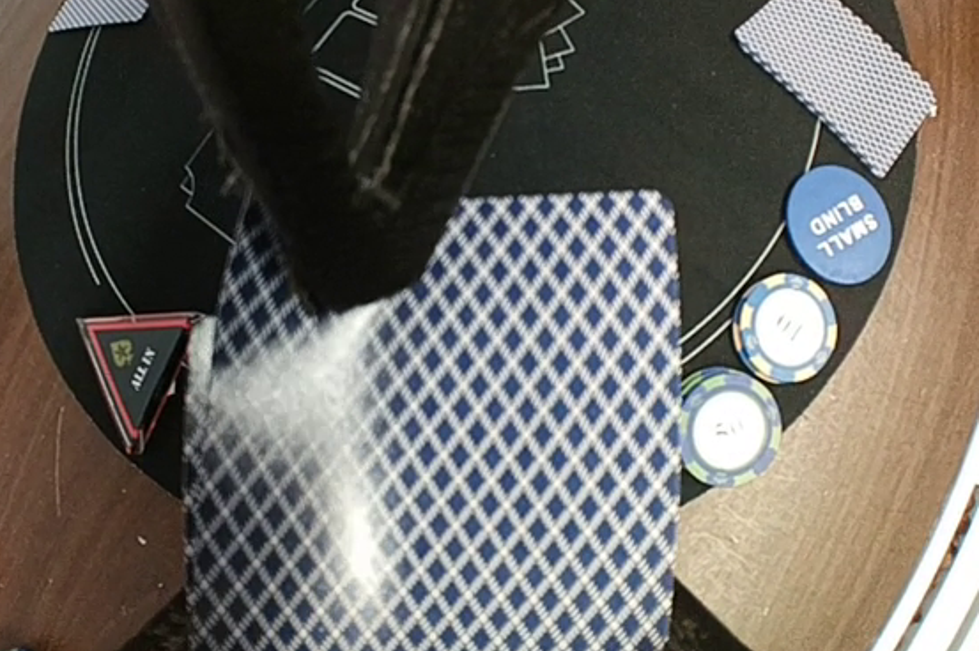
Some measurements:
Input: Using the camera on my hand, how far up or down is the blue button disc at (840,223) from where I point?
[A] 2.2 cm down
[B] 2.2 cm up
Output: [B]
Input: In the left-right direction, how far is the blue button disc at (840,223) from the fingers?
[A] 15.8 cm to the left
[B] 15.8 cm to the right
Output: [B]
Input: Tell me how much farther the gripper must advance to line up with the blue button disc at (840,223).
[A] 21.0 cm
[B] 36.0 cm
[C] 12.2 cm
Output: [C]
